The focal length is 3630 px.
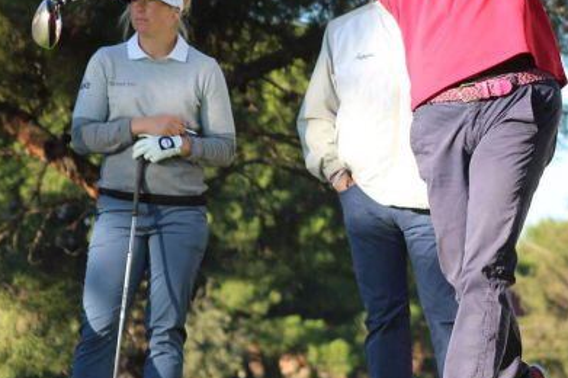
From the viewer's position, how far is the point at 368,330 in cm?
1323

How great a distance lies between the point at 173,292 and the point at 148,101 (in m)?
0.93

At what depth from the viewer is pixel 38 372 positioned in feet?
127

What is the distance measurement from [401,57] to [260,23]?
489 inches

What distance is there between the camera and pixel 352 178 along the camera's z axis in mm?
13522

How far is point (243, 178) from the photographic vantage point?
109 ft

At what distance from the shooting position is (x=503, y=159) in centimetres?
1005

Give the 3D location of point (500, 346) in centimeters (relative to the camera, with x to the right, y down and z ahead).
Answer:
(60, 44, 1011)

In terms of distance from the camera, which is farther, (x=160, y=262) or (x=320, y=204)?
(x=320, y=204)

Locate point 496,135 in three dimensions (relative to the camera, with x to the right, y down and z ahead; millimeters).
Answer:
(589, -147, 10077)

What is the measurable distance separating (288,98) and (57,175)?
680cm

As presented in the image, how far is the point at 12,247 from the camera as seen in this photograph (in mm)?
32741

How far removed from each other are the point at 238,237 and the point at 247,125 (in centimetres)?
835

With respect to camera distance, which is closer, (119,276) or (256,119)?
(119,276)

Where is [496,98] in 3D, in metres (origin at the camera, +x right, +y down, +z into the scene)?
(0.59, -0.25, 10.10)

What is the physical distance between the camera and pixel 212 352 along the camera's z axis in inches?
3146

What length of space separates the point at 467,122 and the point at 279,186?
23961 mm

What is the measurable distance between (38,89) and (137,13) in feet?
36.8

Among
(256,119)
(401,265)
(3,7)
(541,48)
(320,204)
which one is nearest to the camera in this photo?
(541,48)

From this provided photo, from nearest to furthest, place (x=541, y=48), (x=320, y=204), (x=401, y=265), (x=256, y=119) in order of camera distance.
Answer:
(x=541, y=48), (x=401, y=265), (x=256, y=119), (x=320, y=204)

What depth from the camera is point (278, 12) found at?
25.8 m

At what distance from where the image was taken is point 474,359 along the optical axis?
1002 centimetres
